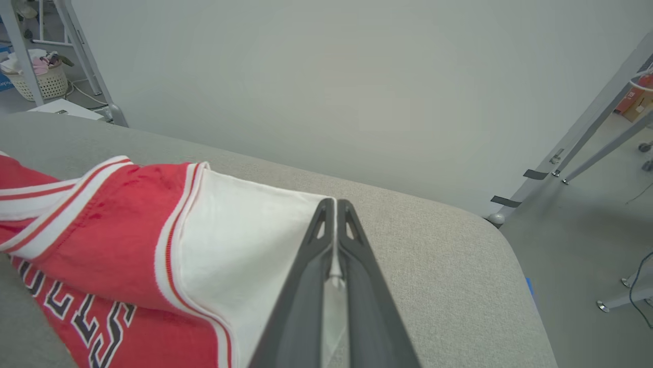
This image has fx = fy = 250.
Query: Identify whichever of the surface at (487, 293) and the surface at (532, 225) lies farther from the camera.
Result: The surface at (532, 225).
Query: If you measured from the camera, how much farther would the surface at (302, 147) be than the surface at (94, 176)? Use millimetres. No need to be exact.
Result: Close to 507 millimetres.
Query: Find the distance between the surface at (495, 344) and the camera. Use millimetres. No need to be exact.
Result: It's roughly 286 millimetres from the lens.
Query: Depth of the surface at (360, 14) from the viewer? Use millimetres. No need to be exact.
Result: 447 millimetres.
